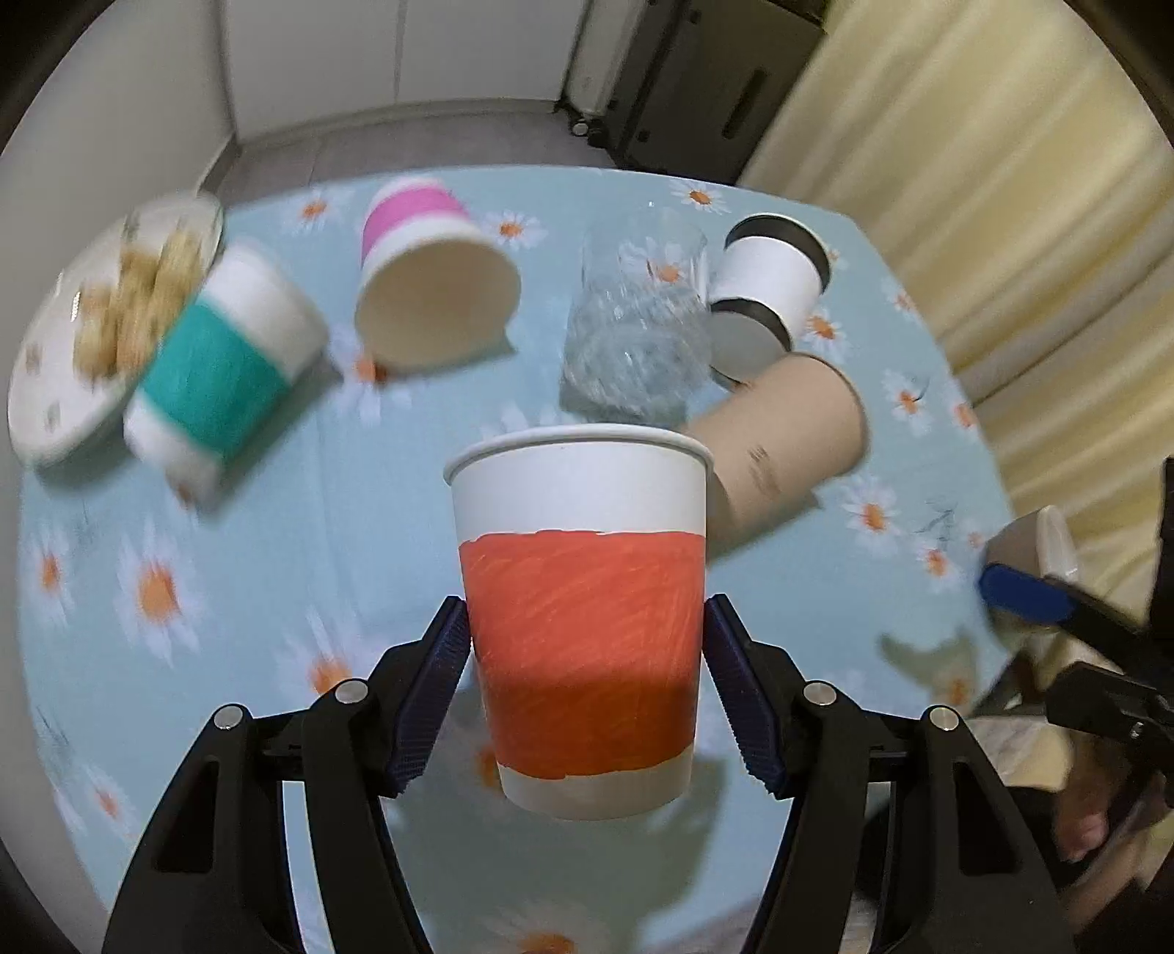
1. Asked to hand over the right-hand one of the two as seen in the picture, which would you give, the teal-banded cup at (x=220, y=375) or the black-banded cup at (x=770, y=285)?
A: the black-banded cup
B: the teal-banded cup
A: the black-banded cup
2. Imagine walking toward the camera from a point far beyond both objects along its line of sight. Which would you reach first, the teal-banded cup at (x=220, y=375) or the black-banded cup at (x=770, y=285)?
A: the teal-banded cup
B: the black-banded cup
B: the black-banded cup
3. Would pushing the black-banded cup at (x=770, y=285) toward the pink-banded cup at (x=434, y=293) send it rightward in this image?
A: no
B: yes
A: no
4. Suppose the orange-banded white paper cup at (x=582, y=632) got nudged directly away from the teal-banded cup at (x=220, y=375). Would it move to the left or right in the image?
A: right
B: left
A: right
